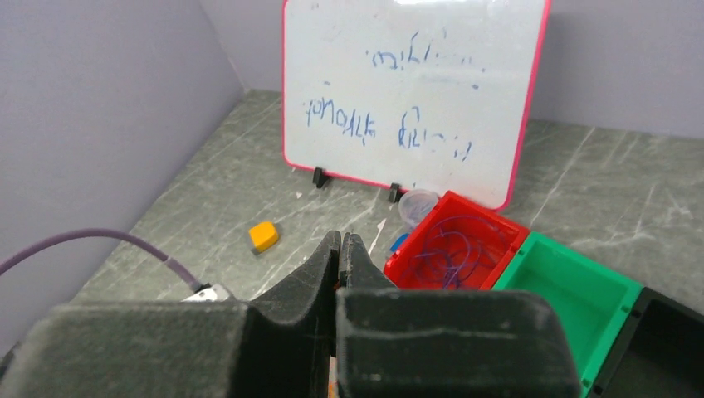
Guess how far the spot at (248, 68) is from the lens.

35.1 inches

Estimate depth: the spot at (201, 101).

33.5 inches

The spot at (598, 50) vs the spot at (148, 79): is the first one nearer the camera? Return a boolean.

True

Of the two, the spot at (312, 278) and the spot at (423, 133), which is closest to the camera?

The spot at (312, 278)

